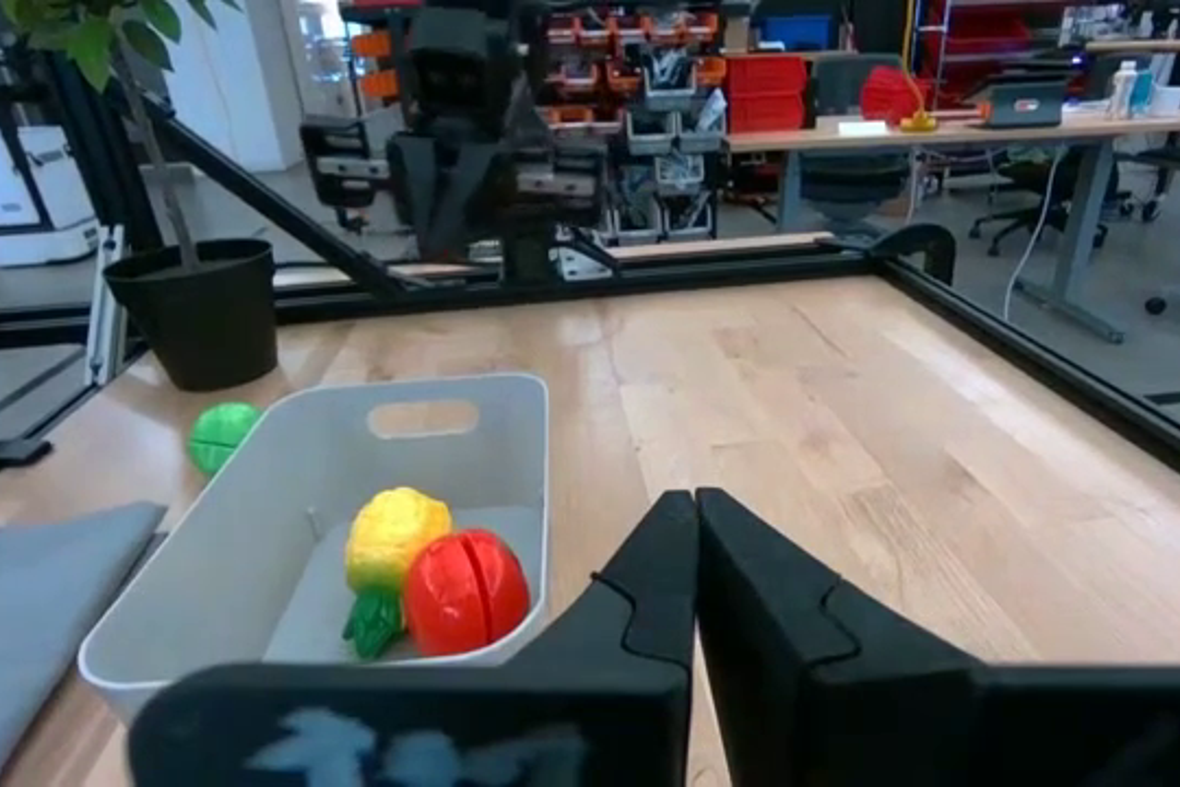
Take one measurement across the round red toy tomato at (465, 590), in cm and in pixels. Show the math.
Physical size: about 4.7 cm
Edges: (405, 611), (521, 572)
Size in the image = sqrt((521 - 405)^2 + (611 - 572)^2) = 122 px
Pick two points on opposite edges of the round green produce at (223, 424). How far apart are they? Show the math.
Physical size: about 4.3 cm
Edges: (194, 463), (241, 402)
Size in the image = sqrt((241 - 194)^2 + (463 - 402)^2) = 77 px
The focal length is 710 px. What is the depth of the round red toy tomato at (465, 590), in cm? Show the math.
Distance = focal length * physical size / size in the image = 710 * 4.7 / 122 = 27.4 cm
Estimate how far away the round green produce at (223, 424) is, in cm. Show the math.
Distance = focal length * physical size / size in the image = 710 * 4.3 / 77 = 39.6 cm
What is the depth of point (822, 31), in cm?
460.2
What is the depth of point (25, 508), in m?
0.421
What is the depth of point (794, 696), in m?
0.060
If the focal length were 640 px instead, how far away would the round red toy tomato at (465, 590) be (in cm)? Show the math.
Distance = focal length * physical size / size in the image = 640 * 4.7 / 122 = 24.7 cm
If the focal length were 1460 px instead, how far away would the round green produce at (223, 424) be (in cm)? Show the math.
Distance = focal length * physical size / size in the image = 1460 * 4.3 / 77 = 81.5 cm
